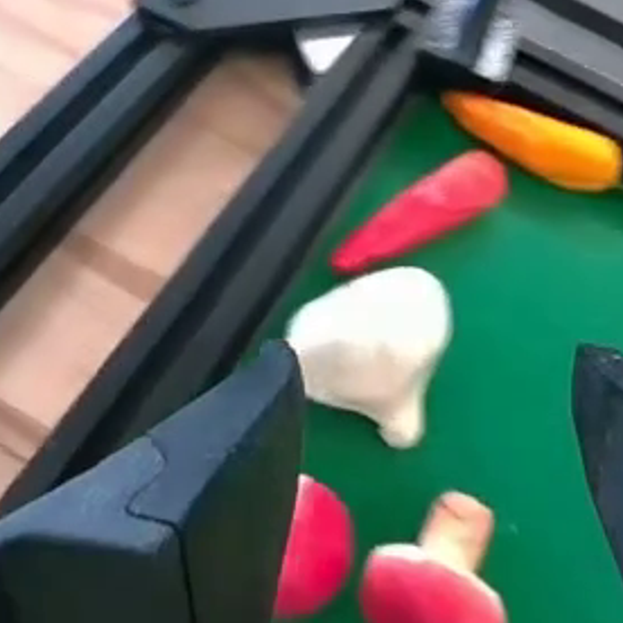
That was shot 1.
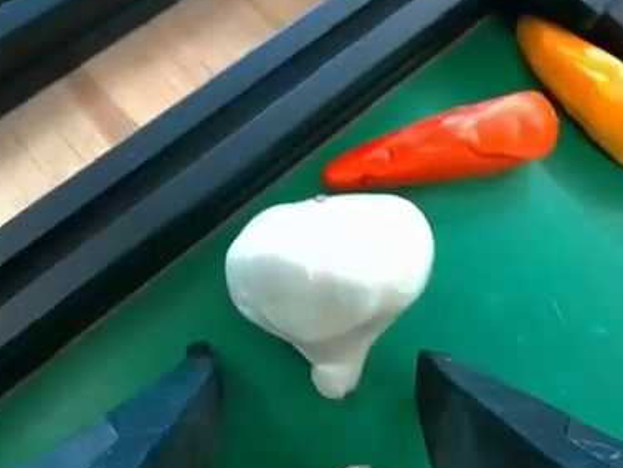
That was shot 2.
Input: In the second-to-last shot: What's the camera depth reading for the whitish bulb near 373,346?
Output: 16 centimetres
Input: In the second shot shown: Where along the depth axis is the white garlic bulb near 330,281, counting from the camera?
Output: 9 centimetres
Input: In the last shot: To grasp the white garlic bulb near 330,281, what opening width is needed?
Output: 4 centimetres
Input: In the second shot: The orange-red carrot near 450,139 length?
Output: 6 centimetres
